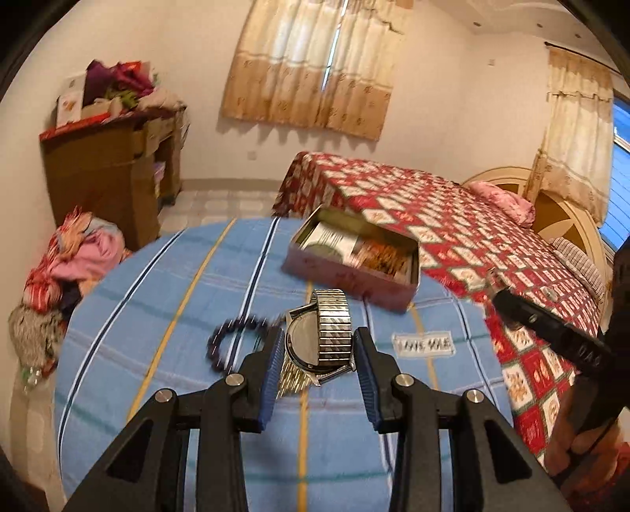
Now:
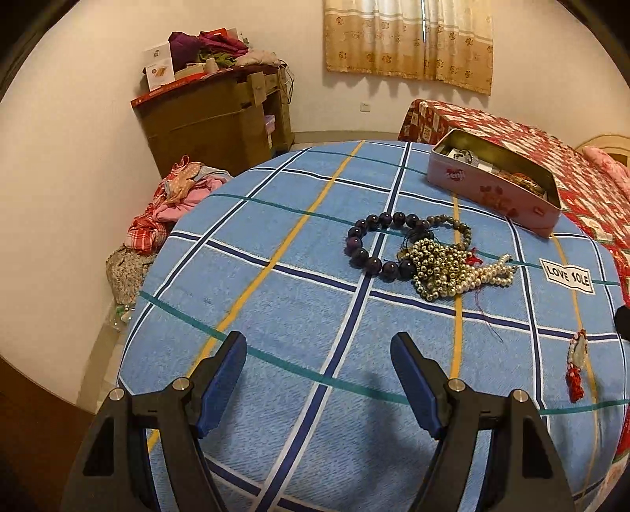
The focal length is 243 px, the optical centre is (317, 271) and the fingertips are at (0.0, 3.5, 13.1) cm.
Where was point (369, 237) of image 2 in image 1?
[226, 341]
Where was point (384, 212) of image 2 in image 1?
[240, 315]
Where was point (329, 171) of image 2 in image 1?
[196, 264]
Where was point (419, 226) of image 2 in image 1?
[270, 327]
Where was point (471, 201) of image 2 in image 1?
[327, 286]
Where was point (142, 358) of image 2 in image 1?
[75, 456]
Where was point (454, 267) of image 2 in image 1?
[297, 367]
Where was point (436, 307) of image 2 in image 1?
[282, 403]
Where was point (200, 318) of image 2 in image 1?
[108, 423]
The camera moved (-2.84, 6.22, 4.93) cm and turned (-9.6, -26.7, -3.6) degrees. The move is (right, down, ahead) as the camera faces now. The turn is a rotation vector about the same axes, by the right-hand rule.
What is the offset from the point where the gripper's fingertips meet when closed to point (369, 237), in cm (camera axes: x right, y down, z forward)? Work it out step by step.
In image 1: (226, 341)
Lens distortion: too large to triangulate
Depth by eye ≈ 22.3 cm
Right of the camera = (x − centre x) × depth ÷ focal length = (369 − 317) × 22.3 ÷ 243 = 4.8 cm
Down from the camera = (y − centre y) × depth ÷ focal length = (237 − 271) × 22.3 ÷ 243 = -3.1 cm
Offset = (right, down, depth) − fingertips = (4.8, -3.1, 22.3) − (0.0, 3.5, 13.1) = (4.8, -6.6, 9.2) cm
Between the fingers? no
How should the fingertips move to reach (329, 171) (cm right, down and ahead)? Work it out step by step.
In image 1: (196, 264)
Lens distortion: too large to triangulate
Depth by eye ≈ 30.8 cm
Right of the camera ≈ 1.6 cm
Down from the camera ≈ -13.5 cm
Offset = (right, down, depth) − fingertips = (1.6, -13.5, 30.8) − (0.0, 3.5, 13.1) = (1.6, -17.0, 17.7) cm
Between the fingers? no
